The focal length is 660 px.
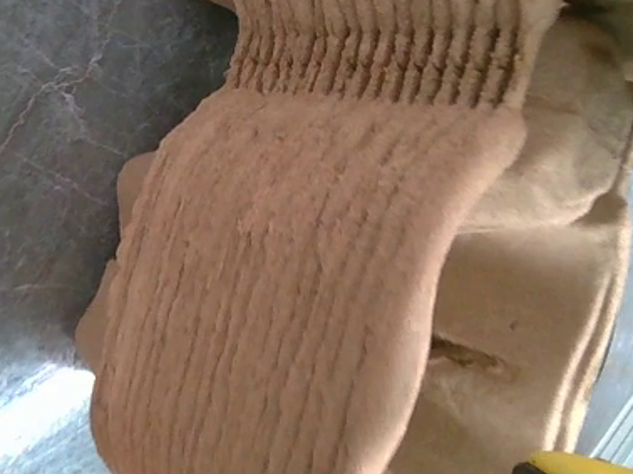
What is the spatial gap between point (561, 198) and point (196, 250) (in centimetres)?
7.0

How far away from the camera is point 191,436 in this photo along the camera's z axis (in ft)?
0.388

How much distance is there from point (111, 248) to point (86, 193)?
0.062 ft

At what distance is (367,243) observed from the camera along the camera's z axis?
10.3cm

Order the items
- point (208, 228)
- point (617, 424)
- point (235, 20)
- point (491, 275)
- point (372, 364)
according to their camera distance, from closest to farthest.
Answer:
point (372, 364) < point (208, 228) < point (491, 275) < point (235, 20) < point (617, 424)

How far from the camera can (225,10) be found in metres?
0.196

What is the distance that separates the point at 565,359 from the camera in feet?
0.523

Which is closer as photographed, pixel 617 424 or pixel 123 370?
pixel 123 370

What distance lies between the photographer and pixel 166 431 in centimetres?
12.2

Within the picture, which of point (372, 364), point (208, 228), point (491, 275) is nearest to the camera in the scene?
point (372, 364)

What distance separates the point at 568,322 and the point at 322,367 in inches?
3.15

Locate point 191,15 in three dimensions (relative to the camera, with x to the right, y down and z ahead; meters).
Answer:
(-0.036, -0.064, 0.186)

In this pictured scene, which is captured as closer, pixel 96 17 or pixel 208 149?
pixel 208 149

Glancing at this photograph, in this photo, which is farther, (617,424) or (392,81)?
(617,424)

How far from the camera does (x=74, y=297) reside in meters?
0.178

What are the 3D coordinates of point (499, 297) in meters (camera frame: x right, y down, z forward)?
(0.042, 0.014, 0.162)

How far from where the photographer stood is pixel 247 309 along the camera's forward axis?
4.48 inches

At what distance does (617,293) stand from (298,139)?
89mm

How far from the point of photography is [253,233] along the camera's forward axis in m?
0.115

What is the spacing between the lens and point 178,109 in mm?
190

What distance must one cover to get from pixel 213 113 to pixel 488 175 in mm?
60

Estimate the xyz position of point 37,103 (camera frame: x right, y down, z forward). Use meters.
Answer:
(-0.070, -0.034, 0.157)

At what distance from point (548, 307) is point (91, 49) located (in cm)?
12.9
